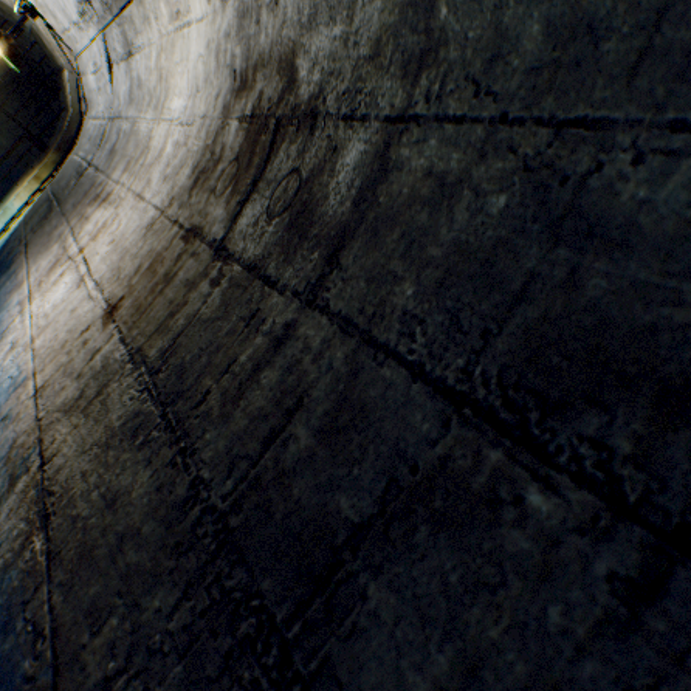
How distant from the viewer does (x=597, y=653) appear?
33 centimetres

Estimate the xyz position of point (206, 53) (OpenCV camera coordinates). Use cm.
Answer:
(-44, -93, 177)

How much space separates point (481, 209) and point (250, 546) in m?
0.52

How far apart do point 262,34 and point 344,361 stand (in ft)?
3.45

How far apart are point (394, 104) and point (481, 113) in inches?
8.5

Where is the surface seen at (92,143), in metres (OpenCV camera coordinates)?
(-1.83, -1.44, 3.95)

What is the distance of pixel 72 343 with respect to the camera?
161cm

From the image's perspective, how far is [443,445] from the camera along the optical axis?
1.69ft

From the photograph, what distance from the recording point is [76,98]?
6075 mm

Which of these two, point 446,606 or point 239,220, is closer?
point 446,606

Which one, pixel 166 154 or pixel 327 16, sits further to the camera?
pixel 166 154

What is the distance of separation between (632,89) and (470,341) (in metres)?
0.29

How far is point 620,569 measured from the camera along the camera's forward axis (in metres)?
0.35

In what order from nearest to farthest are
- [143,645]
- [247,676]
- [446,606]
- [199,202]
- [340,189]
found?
[446,606] → [247,676] → [143,645] → [340,189] → [199,202]

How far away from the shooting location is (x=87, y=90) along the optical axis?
4672mm

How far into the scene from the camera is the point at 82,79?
15.8ft

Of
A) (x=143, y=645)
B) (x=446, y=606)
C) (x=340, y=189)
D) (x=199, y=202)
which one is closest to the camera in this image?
(x=446, y=606)

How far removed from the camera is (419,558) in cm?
46

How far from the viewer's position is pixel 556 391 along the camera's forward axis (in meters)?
0.45

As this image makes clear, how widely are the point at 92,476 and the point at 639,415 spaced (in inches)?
39.1

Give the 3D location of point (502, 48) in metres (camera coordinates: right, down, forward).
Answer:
(0.21, -0.38, 0.68)

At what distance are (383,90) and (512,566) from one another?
2.58 ft

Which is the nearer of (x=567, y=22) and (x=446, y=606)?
(x=446, y=606)
